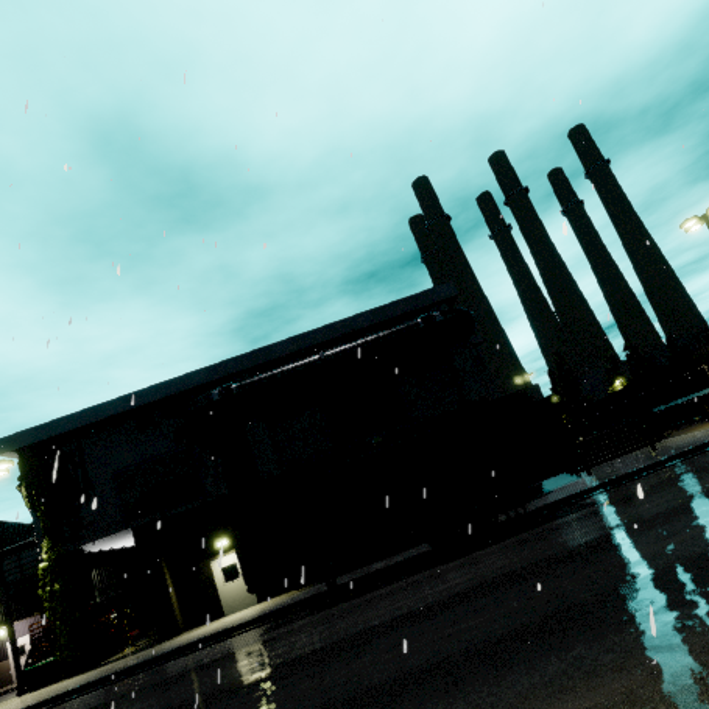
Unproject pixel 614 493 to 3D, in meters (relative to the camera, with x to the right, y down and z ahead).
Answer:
(8.49, 4.56, 15.58)

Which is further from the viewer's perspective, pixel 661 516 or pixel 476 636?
pixel 661 516

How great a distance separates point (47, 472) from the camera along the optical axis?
22603 millimetres

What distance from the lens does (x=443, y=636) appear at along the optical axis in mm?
7405

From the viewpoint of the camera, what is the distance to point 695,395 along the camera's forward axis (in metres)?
30.6

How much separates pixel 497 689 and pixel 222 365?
65.5 feet

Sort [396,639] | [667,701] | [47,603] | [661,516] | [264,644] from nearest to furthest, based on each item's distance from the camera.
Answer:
[667,701] < [396,639] < [661,516] < [264,644] < [47,603]

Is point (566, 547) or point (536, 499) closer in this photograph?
point (566, 547)

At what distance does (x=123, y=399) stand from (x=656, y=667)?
22873 millimetres

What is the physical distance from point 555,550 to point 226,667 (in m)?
8.10

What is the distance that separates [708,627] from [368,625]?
7.13 m

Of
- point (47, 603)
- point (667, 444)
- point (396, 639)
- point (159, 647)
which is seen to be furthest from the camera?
point (667, 444)

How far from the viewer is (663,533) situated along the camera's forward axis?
333 inches

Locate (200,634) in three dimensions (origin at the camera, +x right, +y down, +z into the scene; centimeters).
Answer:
(-560, 1030, 1773)

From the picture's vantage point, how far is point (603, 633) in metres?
5.27

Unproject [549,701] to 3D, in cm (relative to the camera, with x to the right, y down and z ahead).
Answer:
(178, 318, 425)

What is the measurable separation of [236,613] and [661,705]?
20538 millimetres

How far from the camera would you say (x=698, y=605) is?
16.6ft

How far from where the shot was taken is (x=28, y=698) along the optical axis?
59.8 ft

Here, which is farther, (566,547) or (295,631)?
(295,631)

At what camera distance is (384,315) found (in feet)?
77.2

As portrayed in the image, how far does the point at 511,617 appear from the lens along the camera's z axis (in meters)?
7.03

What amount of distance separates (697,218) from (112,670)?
3222 cm
